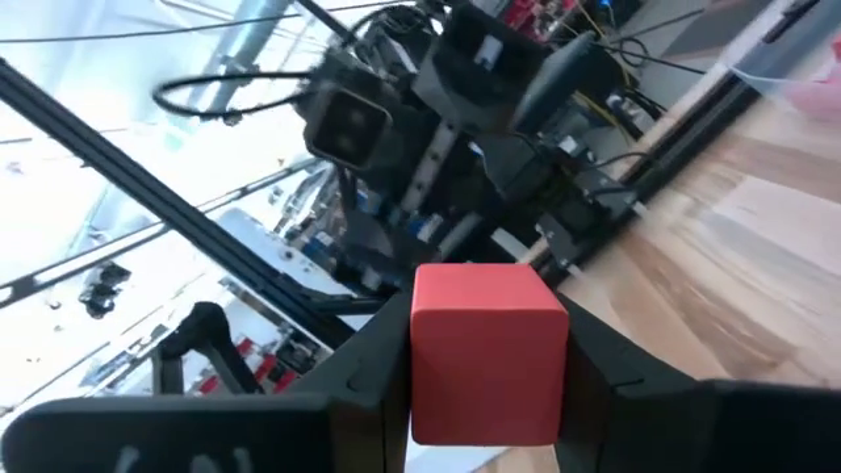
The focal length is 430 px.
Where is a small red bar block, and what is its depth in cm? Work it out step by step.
Pixel: (489, 330)
Edge pixels: (411, 354), (564, 354)
Span in the image = 564 − 411 = 153 px
Physical span ≈ 2.9 cm
Depth = focal length × physical span / span in the image = 430 × 2.9 / 153 = 8.2 cm
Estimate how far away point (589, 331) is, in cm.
8.0
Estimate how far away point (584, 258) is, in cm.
54.1
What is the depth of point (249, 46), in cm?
380.6
